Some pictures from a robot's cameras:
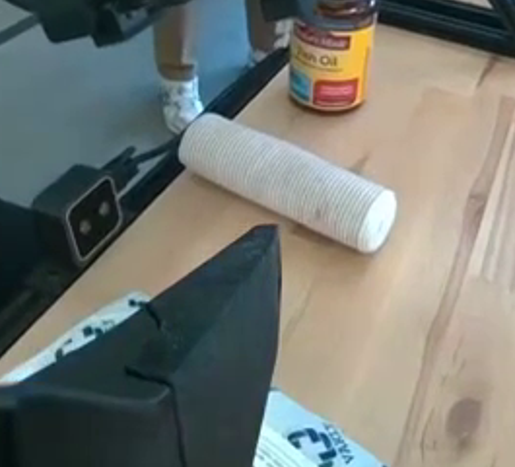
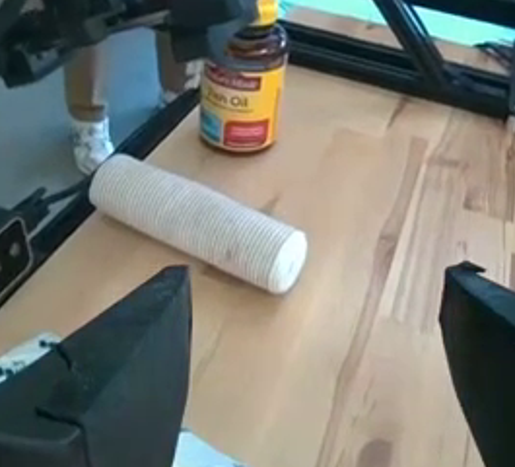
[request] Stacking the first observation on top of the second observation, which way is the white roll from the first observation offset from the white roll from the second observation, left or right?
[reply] Right
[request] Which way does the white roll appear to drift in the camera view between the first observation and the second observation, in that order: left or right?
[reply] Left
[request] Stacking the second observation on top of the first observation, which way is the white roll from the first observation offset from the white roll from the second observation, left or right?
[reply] Right
